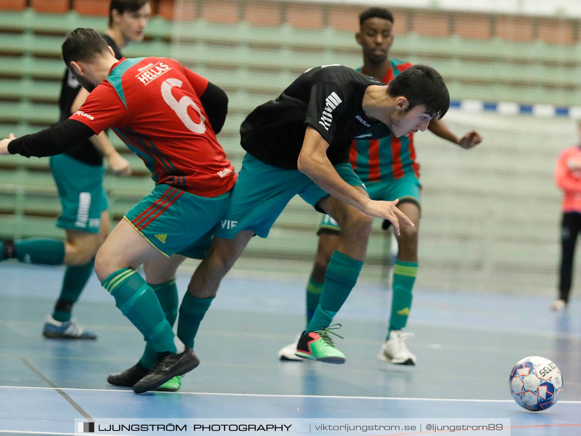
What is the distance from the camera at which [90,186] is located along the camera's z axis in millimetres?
9220

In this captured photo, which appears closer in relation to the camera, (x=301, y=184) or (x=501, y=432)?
(x=501, y=432)

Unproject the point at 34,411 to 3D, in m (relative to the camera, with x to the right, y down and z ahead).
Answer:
(-0.88, 0.67, 5.30)

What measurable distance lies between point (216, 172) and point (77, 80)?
736mm

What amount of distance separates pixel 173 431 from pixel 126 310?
45.2 inches

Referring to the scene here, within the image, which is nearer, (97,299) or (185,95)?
(185,95)

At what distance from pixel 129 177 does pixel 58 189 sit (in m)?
11.6

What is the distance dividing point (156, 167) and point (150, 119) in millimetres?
362

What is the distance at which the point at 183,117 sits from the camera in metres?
6.26

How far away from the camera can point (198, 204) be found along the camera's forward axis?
6.25 metres

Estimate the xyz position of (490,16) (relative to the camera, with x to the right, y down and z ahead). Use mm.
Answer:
(2780, -2800, 21278)

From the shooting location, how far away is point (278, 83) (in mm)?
21203

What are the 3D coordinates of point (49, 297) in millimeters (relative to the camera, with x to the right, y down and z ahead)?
(-2068, 685, 13182)

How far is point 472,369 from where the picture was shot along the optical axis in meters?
8.42

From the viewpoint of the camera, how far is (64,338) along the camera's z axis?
903 centimetres

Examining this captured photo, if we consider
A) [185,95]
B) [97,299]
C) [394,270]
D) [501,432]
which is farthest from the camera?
[97,299]

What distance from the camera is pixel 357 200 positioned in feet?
19.5

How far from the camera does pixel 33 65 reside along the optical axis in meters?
20.6

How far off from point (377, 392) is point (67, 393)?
4.93 feet

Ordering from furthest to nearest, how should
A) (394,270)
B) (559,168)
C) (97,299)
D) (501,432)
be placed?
(559,168) > (97,299) > (394,270) > (501,432)

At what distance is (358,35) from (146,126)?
3462 mm

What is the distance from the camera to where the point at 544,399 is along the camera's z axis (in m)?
6.15
